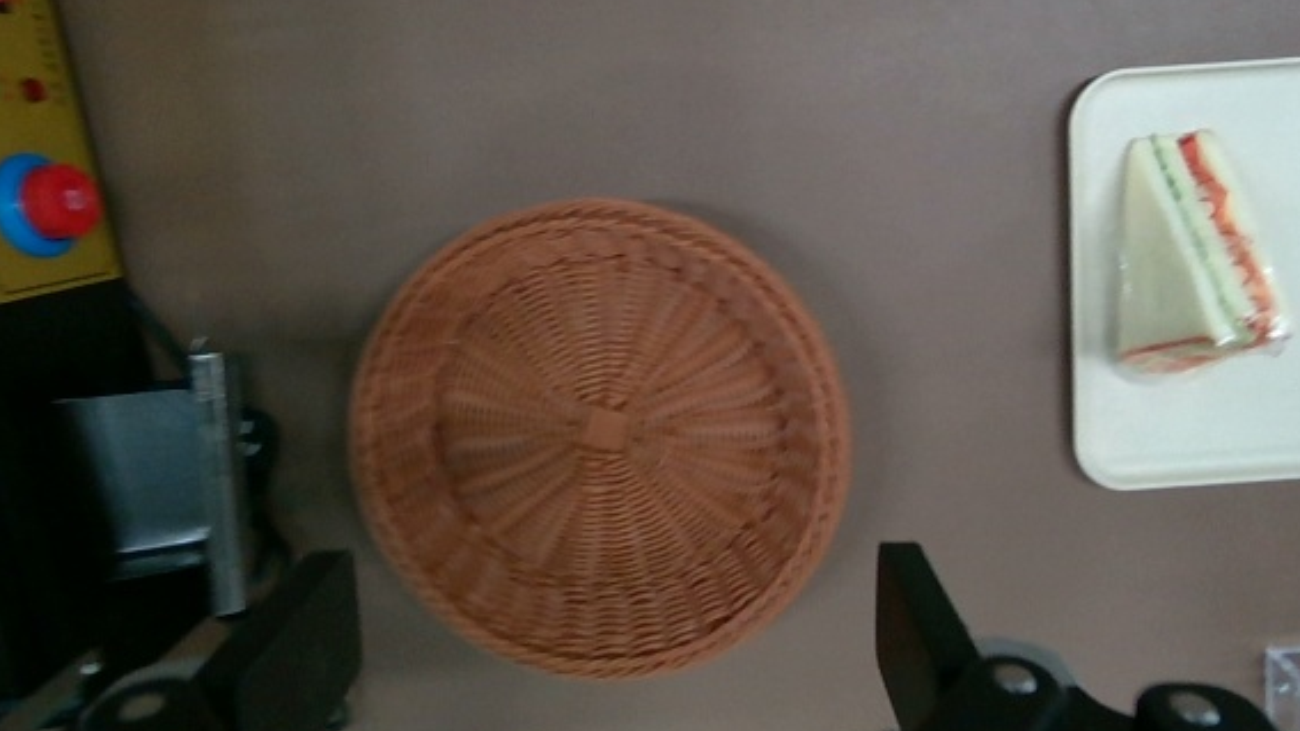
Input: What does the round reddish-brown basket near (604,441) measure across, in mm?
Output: 292 mm.
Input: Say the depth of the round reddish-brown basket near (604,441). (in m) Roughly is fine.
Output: 0.56 m.
